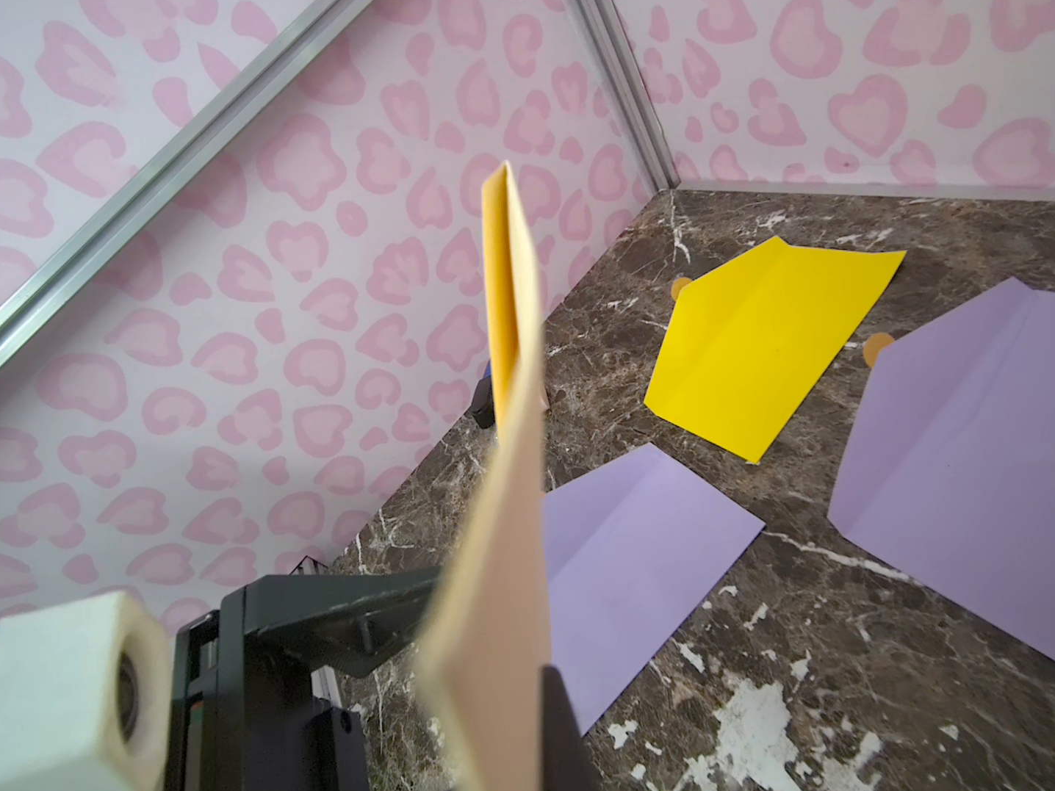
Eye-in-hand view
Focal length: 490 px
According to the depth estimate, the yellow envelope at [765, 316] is 468 mm from the camera.
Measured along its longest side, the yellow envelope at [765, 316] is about 211 mm.
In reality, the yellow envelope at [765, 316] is 141 mm wide.
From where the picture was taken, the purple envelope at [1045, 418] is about 305 mm away.
